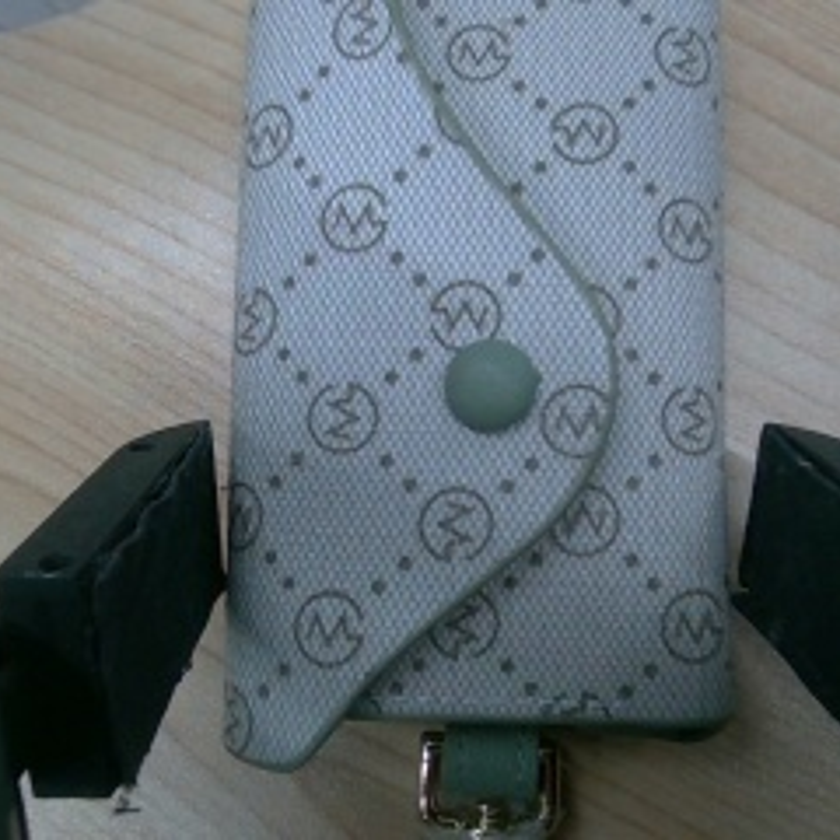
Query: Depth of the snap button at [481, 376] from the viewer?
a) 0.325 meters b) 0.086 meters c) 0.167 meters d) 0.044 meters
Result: b)
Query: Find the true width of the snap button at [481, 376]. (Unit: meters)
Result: 0.010 meters.
